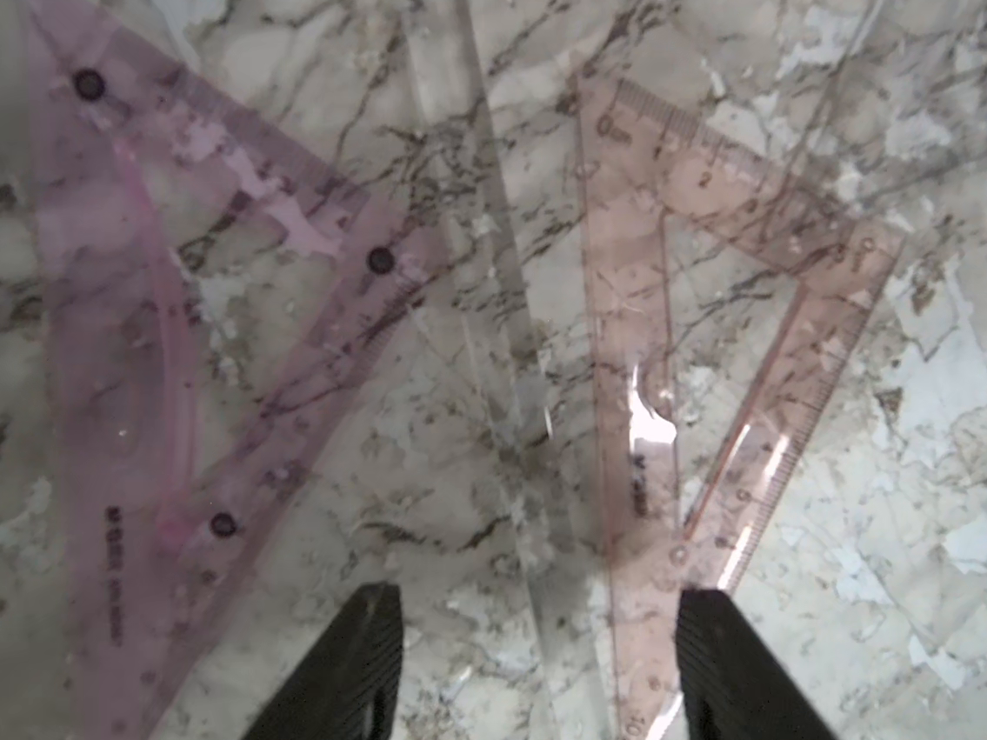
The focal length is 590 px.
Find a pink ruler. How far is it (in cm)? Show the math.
Location: (172, 528)
Edges: (50, 387), (373, 361)
Apparent size = √((373 - 50)² + (387 - 361)²) = 324 px
Real size ≈ 5.2 cm
Depth = focal length × real size / apparent size = 590 × 5.2 / 324 = 9.5 cm
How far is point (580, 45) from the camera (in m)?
0.10
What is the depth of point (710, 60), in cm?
10.3
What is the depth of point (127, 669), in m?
0.11
